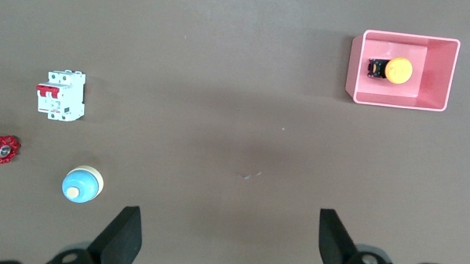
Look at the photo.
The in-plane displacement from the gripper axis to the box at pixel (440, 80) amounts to 30.8cm to the right and 6.4cm up.
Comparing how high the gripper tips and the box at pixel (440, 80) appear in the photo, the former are lower.
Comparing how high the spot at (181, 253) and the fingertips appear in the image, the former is lower.
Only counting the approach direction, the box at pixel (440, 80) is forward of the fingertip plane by 31.6cm.
